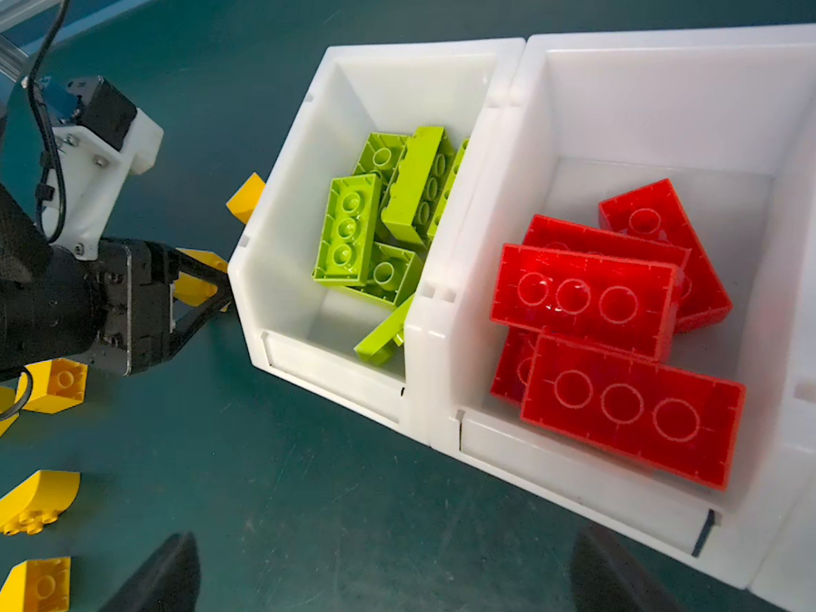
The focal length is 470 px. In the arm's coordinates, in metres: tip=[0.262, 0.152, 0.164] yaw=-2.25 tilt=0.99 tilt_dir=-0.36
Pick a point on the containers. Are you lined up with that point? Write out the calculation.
Containers: at (507, 96)
Spot straight below the gripper: (501, 539)
Error right in the image ≈ 0.041 m
Error up in the image ≈ 0.171 m
Image right, in the arm's axes = (cos(yaw), sin(yaw)) = (cos(-2.25), sin(-2.25)) = (-0.628, -0.778)
Image up, in the arm's axes = (-sin(yaw), cos(yaw)) = (0.778, -0.628)
Move = error right × image right + error up × image up = 0.041 × (-0.628, -0.778) + 0.171 × (0.778, -0.628) = (0.107, -0.139) m
New position = tip + move = (0.262, 0.152) + (0.107, -0.139) = (0.369, 0.013) m
Distance to move = √(0.107² + (-0.139)²) = 0.175 m
Lined up (within 0.02 m)? 0.175 ≥ 0.02, so no
